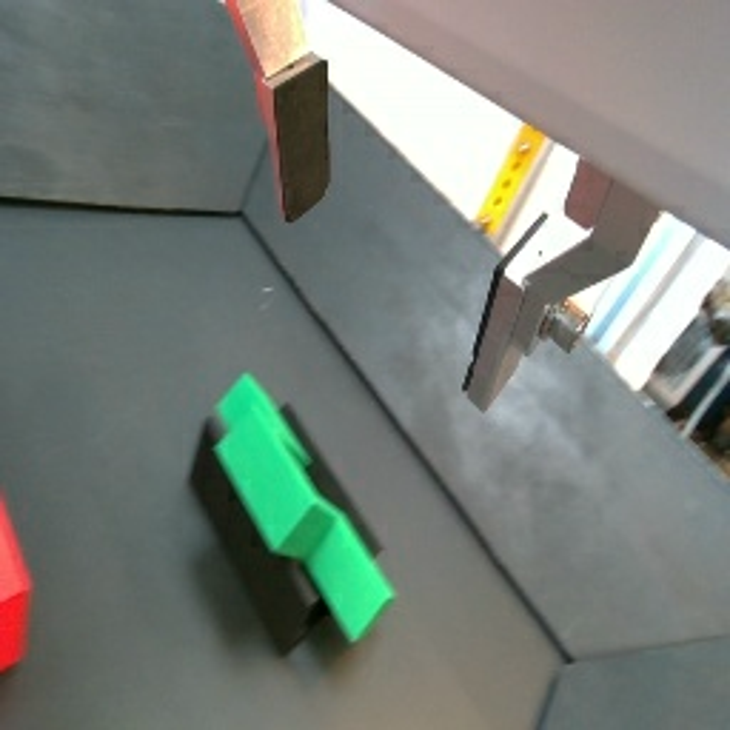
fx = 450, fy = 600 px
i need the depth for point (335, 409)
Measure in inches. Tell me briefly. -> 18.3 inches from the camera.
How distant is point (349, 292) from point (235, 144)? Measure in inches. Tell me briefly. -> ~8.8 inches
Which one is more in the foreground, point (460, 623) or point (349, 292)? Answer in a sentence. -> The closer one is point (460, 623).
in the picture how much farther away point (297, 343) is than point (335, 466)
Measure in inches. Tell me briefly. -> 3.4 inches more distance.
